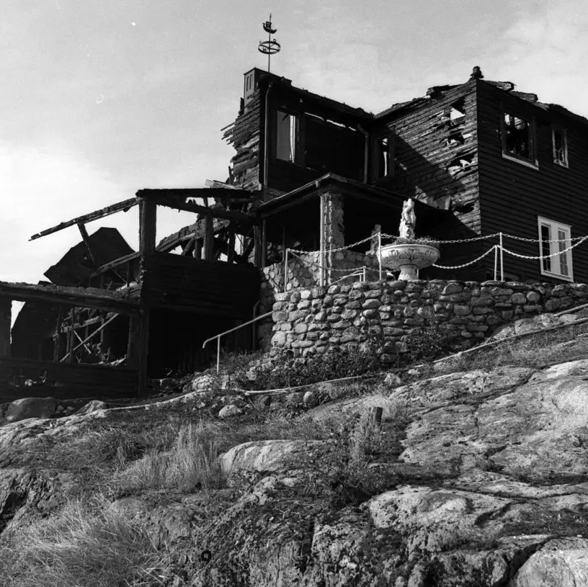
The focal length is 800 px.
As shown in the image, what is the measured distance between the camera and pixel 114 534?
773 cm

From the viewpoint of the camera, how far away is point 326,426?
10073 millimetres

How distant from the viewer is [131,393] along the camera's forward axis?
20.1 metres

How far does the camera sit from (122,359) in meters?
25.6

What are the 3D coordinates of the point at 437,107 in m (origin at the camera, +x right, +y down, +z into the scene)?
(4.39, -5.68, 24.33)

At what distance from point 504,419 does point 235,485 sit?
112 inches

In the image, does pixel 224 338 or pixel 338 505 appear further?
pixel 224 338

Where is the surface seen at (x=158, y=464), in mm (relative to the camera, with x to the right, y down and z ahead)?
(-1550, 1971, 9317)

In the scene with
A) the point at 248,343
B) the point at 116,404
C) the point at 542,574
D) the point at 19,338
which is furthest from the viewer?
the point at 19,338

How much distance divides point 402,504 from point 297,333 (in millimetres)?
10920

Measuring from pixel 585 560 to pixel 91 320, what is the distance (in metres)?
22.3

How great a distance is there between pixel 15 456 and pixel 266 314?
310 inches

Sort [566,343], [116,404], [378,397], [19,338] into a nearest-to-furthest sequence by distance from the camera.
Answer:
[378,397] < [566,343] < [116,404] < [19,338]

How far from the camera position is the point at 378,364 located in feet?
50.5

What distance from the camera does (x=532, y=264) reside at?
75.5 ft

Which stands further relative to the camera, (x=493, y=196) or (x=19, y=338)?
(x=19, y=338)

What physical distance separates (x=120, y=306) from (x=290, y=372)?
6.68 m

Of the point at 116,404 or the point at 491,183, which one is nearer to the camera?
the point at 116,404

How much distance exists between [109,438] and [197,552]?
4.88 meters

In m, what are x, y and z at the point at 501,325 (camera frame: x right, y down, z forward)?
(4.25, 0.65, 16.26)

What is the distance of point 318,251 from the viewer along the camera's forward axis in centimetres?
2004

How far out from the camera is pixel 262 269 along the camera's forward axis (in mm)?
22545

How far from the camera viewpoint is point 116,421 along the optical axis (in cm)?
1339
